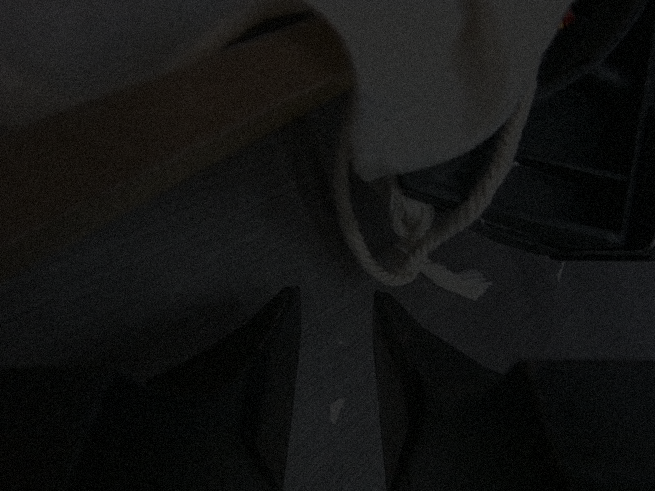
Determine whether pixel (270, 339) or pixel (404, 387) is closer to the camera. pixel (404, 387)
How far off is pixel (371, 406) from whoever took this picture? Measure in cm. 19.4cm
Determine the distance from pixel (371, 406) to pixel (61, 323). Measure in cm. 12.6cm
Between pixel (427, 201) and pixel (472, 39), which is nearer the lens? pixel (472, 39)
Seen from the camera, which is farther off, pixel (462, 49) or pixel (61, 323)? pixel (61, 323)
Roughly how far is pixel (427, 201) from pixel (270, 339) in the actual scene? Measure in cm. 7.3cm
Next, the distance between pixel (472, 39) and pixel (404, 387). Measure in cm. 7.0cm
